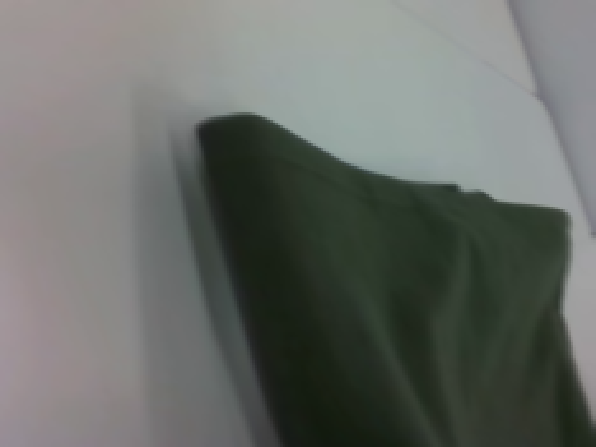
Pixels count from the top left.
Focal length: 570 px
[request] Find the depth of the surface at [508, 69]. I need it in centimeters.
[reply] Along the camera's viewing axis, the surface at [508, 69] is 62.2 centimeters out.
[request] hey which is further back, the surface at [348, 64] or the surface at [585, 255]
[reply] Out of the surface at [348, 64] and the surface at [585, 255], the one further from the camera is the surface at [585, 255].
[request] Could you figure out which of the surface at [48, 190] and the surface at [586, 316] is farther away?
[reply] Seen from the camera, of the surface at [48, 190] and the surface at [586, 316] the further one is the surface at [586, 316].
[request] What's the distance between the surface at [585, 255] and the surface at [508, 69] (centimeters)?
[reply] Going straight from the surface at [585, 255] to the surface at [508, 69] covers 21.6 centimeters.
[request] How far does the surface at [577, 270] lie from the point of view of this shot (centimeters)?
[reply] The distance from the camera to the surface at [577, 270] comes out to 56.3 centimeters.
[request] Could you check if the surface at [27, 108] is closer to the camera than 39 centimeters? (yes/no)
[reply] Yes.
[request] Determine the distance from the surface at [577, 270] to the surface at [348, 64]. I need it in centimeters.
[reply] The Euclidean distance from the surface at [577, 270] to the surface at [348, 64] measures 35.8 centimeters.
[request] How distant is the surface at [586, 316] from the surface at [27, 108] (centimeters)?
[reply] The straight-line distance between the surface at [27, 108] and the surface at [586, 316] is 52.3 centimeters.
